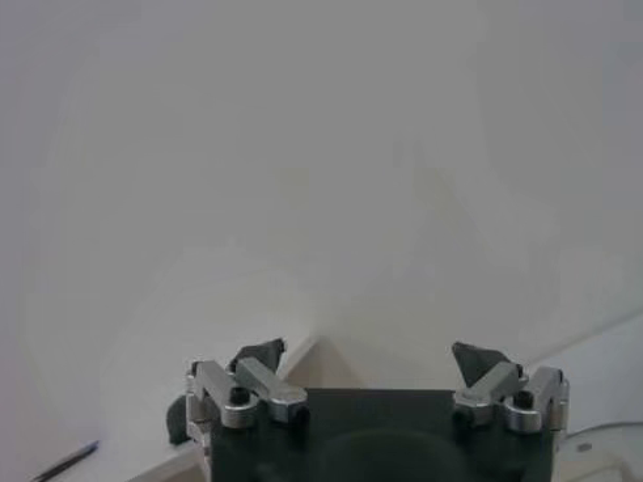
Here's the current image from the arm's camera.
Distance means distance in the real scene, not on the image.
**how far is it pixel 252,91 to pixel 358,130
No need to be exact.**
about 0.18 m

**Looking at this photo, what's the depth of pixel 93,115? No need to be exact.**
about 0.76 m

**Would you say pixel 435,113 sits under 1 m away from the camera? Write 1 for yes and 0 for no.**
1

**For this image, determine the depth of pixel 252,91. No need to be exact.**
about 0.67 m

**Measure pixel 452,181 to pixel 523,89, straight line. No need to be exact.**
about 0.16 m

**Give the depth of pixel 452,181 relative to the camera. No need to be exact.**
about 0.62 m

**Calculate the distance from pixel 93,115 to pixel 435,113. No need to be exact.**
about 0.57 m

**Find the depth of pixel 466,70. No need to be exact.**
about 0.59 m

